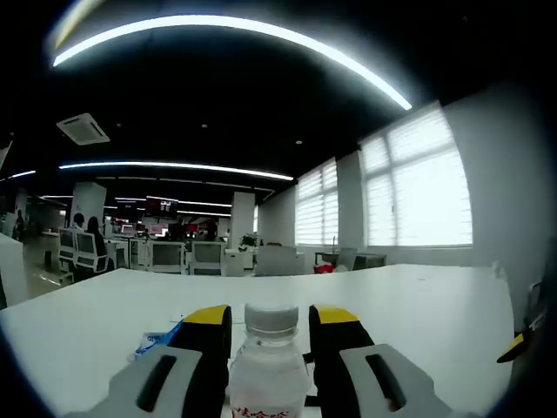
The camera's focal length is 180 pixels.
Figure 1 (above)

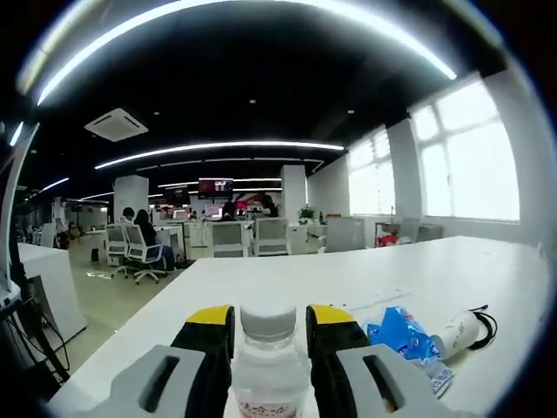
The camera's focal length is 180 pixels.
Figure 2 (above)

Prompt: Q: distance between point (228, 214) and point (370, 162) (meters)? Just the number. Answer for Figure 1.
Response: 4.77

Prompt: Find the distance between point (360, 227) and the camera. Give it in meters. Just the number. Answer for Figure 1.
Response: 2.82

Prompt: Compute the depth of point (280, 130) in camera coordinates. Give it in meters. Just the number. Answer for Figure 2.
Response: 3.75

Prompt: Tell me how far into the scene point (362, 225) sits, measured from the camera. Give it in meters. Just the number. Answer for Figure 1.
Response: 2.79

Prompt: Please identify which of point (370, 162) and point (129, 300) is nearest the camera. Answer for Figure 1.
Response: point (129, 300)

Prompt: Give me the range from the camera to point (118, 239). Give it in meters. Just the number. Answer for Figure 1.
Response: 2.77

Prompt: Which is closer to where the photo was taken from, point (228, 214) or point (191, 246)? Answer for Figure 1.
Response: point (191, 246)

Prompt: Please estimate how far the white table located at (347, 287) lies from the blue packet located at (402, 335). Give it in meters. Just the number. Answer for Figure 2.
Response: 0.36

